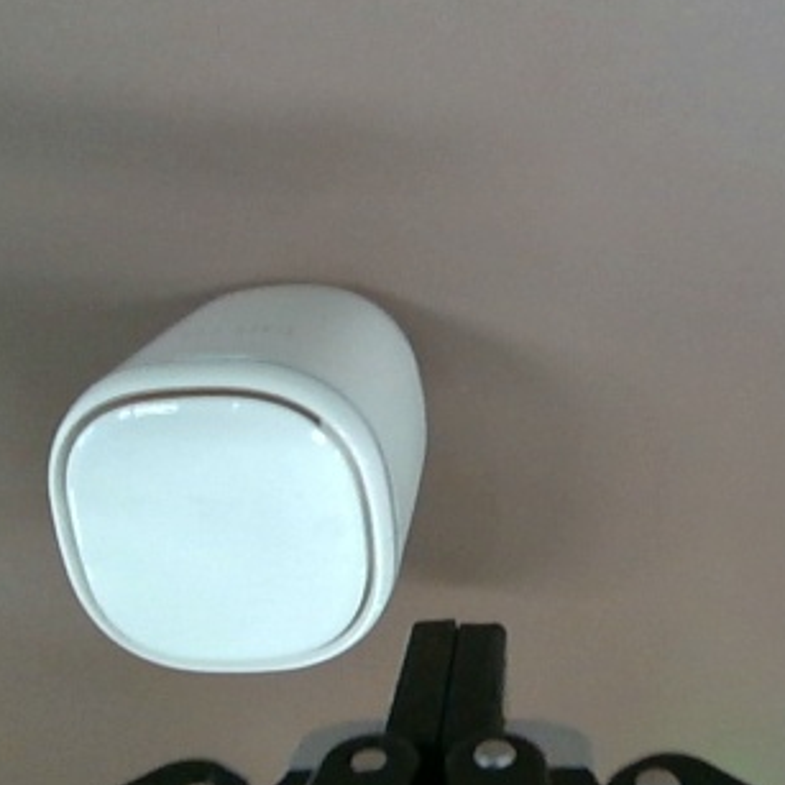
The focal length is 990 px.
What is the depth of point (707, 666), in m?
0.535
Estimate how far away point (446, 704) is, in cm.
12.4
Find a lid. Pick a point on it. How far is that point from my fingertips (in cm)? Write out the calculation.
Where the fingertips would meet: at (466, 652), depth ~ 15.5 cm
Lid: at (218, 515), depth ~ 36.0 cm
Forward = object depth - fingertip depth = 36.0 - 15.5 = 20.5 cm
Right of the fingertips ~ -10.3 cm
Down from the fingertips ~ 2.0 cm
Straight-line distance = sqrt(forward**2 + right**2 + down**2) = sqrt(20.5**2 + (-10.3)**2 + 2.0**2) = 23.0 cm
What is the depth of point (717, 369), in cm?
47.8
